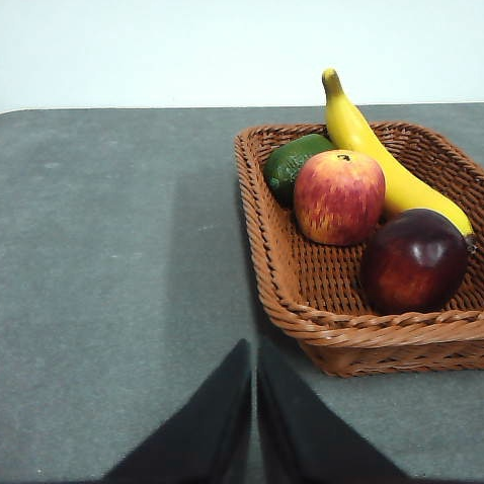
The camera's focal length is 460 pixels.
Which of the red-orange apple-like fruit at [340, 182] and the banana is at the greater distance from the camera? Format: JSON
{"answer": "banana"}
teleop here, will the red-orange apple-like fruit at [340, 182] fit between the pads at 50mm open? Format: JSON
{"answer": false}
